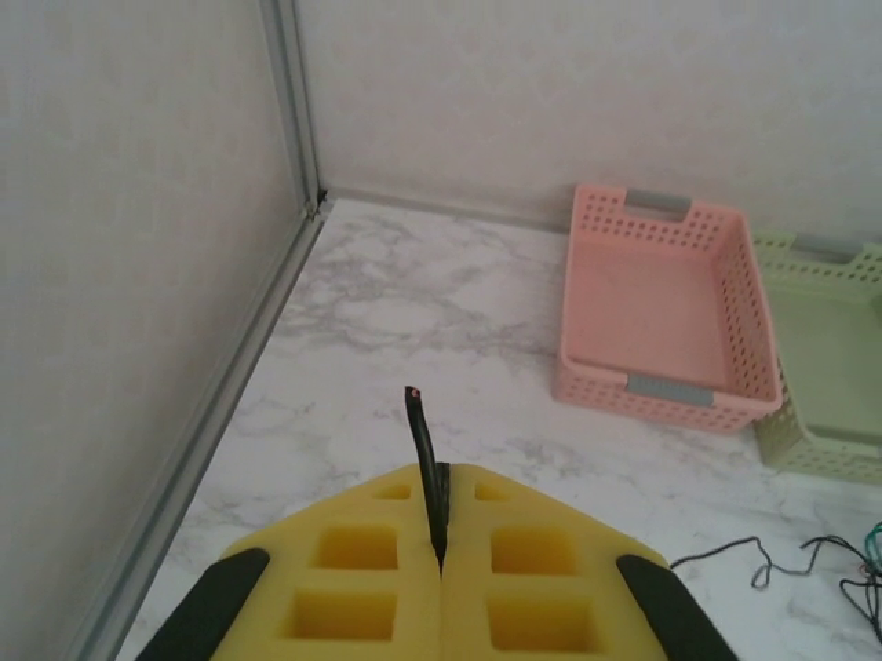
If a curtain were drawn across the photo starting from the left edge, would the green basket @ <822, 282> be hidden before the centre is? No.
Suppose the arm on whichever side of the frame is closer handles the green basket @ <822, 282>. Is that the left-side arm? No.
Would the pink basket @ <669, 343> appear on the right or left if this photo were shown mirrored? Left.
